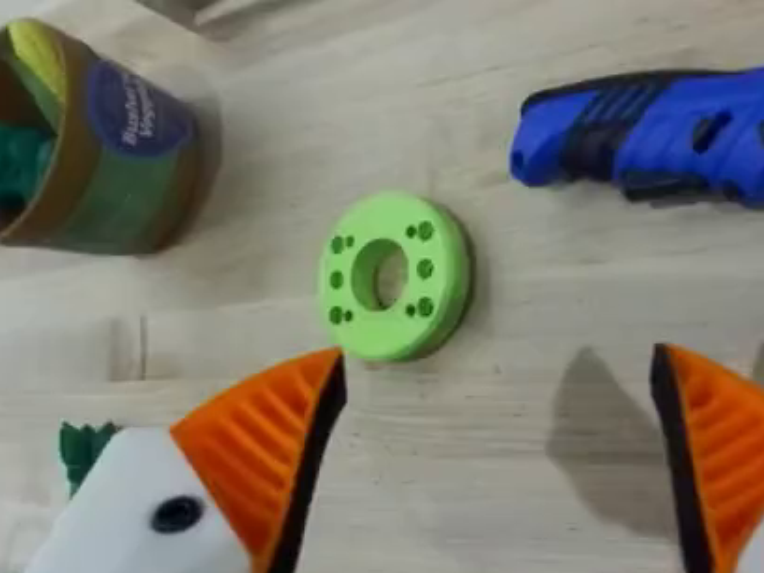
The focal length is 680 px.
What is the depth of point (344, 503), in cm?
37.6
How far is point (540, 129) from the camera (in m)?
0.295
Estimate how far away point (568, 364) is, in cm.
31.7
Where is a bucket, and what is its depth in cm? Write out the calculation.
Pixel: (109, 204)
Endpoints: (64, 248), (84, 46)
Span in pixels = √((84 - 64)² + (248 - 46)²) = 203 px
True span ≈ 12.0 cm
Distance from the camera = focal length × true span / span in pixels = 680 × 12.0 / 203 = 40.2 cm
